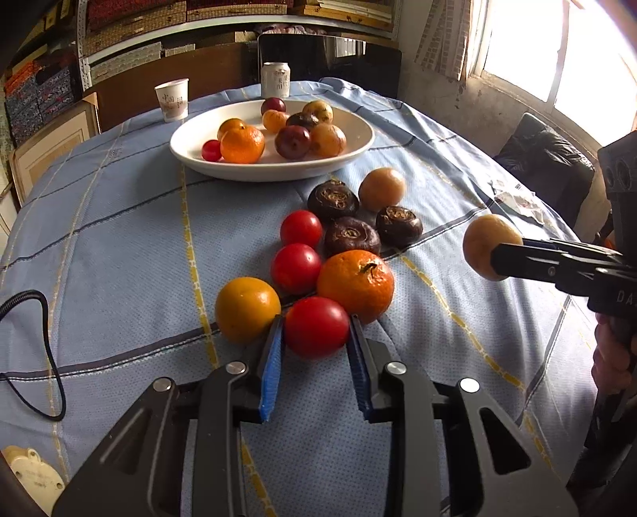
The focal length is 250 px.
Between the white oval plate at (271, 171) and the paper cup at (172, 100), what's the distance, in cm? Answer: About 36.8 cm
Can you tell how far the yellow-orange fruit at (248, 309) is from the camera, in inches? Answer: About 4.6 in
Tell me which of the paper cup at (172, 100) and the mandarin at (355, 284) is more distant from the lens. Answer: The paper cup
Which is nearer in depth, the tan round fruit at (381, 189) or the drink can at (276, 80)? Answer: The tan round fruit
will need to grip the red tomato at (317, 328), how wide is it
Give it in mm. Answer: About 29 mm
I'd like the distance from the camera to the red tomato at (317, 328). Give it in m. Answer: About 0.103 m
